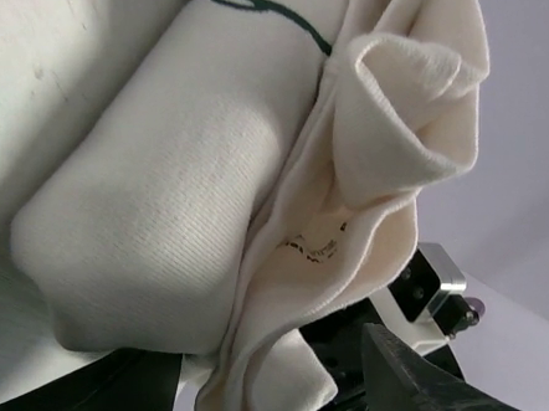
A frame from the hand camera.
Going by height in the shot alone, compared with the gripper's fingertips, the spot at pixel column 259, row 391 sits lower.
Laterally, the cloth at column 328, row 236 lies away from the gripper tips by 0.015 metres to the right.
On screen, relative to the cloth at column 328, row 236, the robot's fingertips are lower.
